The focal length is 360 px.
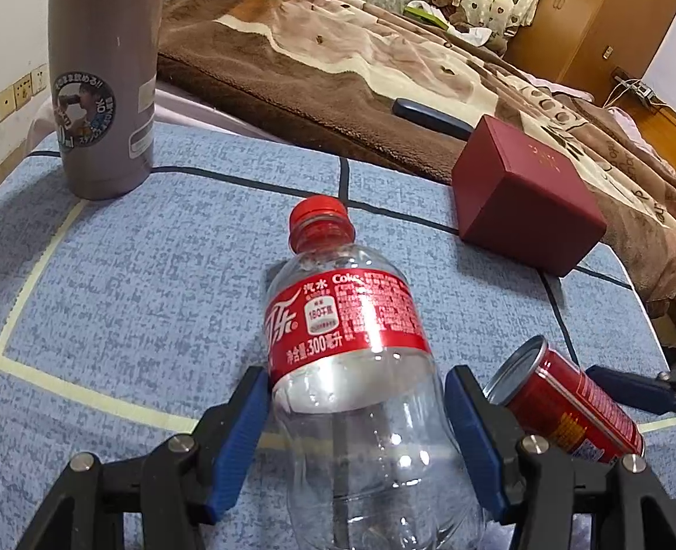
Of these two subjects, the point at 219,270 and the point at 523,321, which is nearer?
the point at 219,270

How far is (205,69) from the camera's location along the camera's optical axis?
349 mm

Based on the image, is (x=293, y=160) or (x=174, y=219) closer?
(x=174, y=219)

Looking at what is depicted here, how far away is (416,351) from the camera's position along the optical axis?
0.107m

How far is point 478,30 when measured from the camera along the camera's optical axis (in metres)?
1.775

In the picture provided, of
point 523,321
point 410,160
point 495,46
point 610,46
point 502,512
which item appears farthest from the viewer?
point 495,46

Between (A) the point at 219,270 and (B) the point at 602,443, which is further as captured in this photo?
(A) the point at 219,270

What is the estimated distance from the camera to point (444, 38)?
125.5cm

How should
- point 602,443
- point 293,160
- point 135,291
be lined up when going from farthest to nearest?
point 293,160, point 135,291, point 602,443

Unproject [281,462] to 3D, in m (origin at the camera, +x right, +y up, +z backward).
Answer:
(-0.022, -0.072, -0.124)

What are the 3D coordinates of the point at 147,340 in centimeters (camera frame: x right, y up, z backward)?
(-8.3, -2.8, -13.9)

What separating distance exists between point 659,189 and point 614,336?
963mm

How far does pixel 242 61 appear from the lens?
0.429 m

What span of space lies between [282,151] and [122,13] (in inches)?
6.20

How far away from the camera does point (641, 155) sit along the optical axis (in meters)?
0.936

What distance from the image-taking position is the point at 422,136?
1.518 ft

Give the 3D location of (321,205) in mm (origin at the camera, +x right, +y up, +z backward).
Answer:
(-8, 31, -159)

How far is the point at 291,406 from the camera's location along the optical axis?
0.332 ft

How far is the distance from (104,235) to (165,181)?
5.7 centimetres

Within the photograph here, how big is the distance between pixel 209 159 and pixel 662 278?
33.52 inches

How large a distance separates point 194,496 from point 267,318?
7.2 cm

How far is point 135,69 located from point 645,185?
3.925ft

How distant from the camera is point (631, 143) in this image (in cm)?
104.8
